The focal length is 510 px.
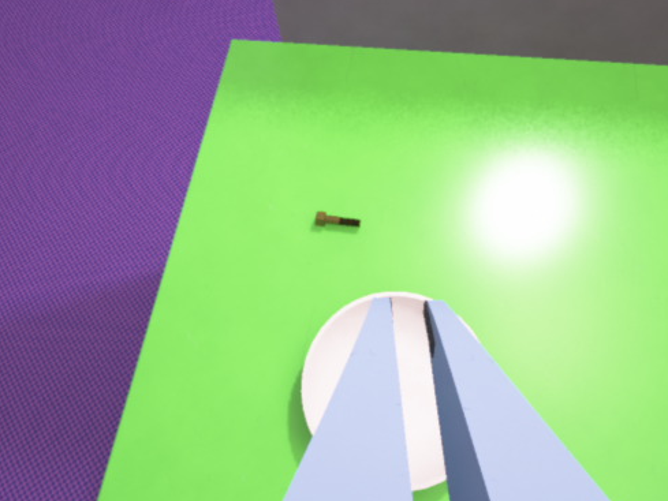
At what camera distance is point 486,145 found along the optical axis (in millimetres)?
456

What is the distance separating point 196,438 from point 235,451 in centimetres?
3.1

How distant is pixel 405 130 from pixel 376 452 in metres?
0.417

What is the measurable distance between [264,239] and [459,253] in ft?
0.544

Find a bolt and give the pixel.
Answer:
(335,220)

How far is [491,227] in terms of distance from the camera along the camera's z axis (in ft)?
1.398

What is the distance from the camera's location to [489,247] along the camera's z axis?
419 millimetres

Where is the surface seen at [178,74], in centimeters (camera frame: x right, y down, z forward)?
(-50.6, -58.0, 165.9)

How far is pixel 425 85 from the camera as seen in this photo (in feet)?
1.598

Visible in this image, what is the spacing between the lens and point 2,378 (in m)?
1.328

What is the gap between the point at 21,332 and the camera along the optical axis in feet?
4.492

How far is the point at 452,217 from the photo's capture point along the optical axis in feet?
1.418

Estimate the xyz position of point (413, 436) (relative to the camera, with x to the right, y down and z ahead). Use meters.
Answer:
(0.057, 0.131, 0.368)

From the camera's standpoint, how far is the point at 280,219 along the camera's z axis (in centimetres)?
44.5
